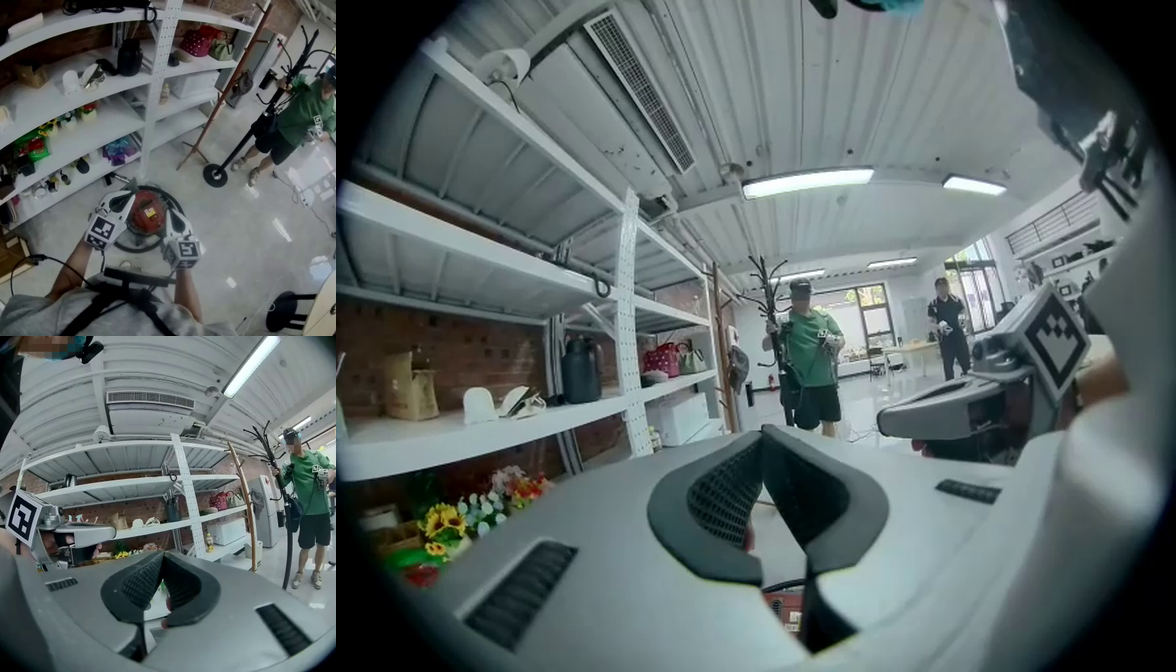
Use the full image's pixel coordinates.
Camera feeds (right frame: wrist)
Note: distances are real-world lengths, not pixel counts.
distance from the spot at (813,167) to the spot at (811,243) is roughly 1.8 metres
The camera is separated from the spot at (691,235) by 2.6 metres.
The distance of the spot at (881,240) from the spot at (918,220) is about 0.8 metres.
